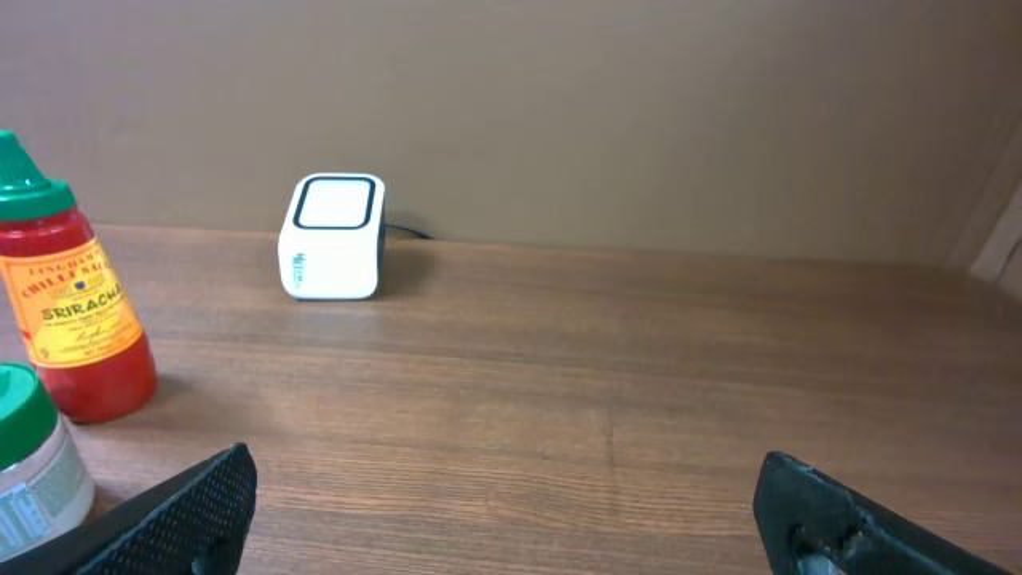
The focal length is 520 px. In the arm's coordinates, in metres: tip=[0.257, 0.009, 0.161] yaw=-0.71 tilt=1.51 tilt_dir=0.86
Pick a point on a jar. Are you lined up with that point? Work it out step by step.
Jar: at (48, 487)
Spot straight below the gripper: below the picture
Gap right in the picture ≈ -0.209 m
Gap up in the picture ≈ 0.100 m
Picture right, in the arm's axes = (cos(yaw), sin(yaw)) = (cos(-0.71), sin(-0.71)) = (0.758, -0.652)
Picture up, in the arm's axes = (-sin(yaw), cos(yaw)) = (0.652, 0.758)
Move = gap right × picture right + gap up × picture up = -0.209 × (0.758, -0.652) + 0.100 × (0.652, 0.758) = (-0.093, 0.212) m
Goal = tip + move = (0.257, 0.009) + (-0.093, 0.212) = (0.164, 0.221) m
Distance to move = √((-0.093)² + 0.212²) = 0.232 m
Lined up (within 0.02 m)? 0.232 ≥ 0.02, so no
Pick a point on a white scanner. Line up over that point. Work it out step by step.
White scanner: at (331, 232)
Spot straight below the gripper: below the picture
Gap right in the picture ≈ -0.159 m
Gap up in the picture ≈ 0.378 m
Picture right, in the arm's axes = (cos(yaw), sin(yaw)) = (cos(-0.71), sin(-0.71)) = (0.758, -0.652)
Picture up, in the arm's axes = (-sin(yaw), cos(yaw)) = (0.652, 0.758)
Move = gap right × picture right + gap up × picture up = -0.159 × (0.758, -0.652) + 0.378 × (0.652, 0.758) = (0.126, 0.390) m
Goal = tip + move = (0.257, 0.009) + (0.126, 0.390) = (0.383, 0.399) m
Distance to move = √(0.126² + 0.390²) = 0.410 m
Lined up to begin with (within 0.02 m)? 0.410 ≥ 0.02, so no
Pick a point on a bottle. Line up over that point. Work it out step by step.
Bottle: at (87, 342)
Spot straight below the gripper: below the picture
Gap right in the picture ≈ -0.251 m
Gap up in the picture ≈ 0.191 m
Picture right, in the arm's axes = (cos(yaw), sin(yaw)) = (cos(-0.71), sin(-0.71)) = (0.758, -0.652)
Picture up, in the arm's axes = (-sin(yaw), cos(yaw)) = (0.652, 0.758)
Move = gap right × picture right + gap up × picture up = -0.251 × (0.758, -0.652) + 0.191 × (0.652, 0.758) = (-0.066, 0.308) m
Goal = tip + move = (0.257, 0.009) + (-0.066, 0.308) = (0.191, 0.317) m
Distance to move = √((-0.066)² + 0.308²) = 0.315 m
Lined up to begin with (within 0.02 m)? 0.315 ≥ 0.02, so no
